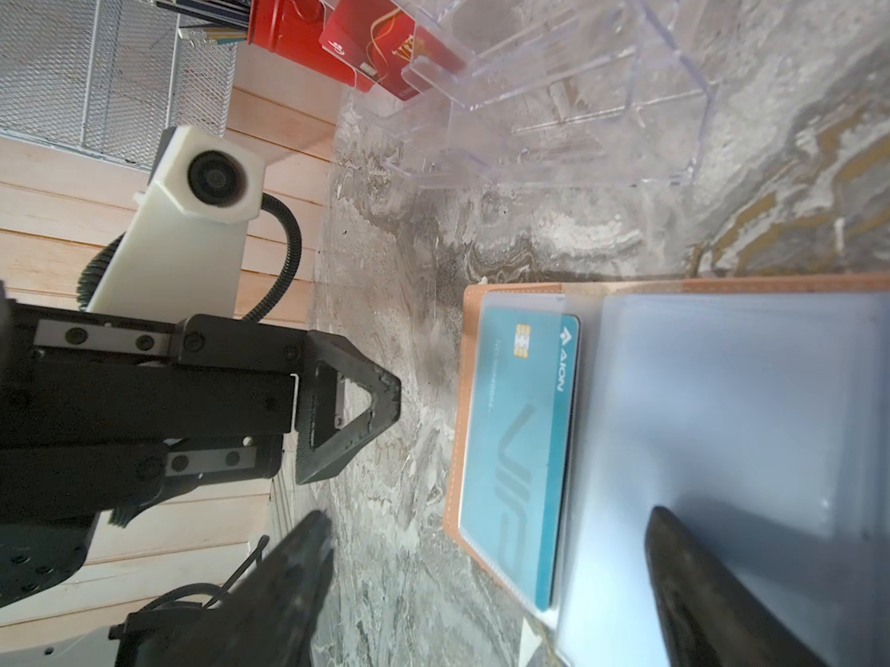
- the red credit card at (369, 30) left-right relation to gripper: Left.
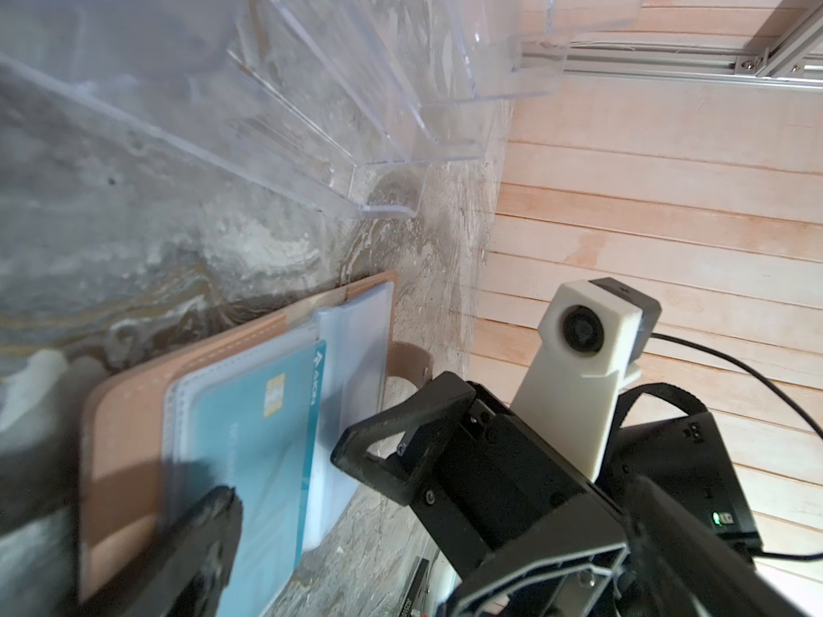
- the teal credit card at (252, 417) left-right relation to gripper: Left.
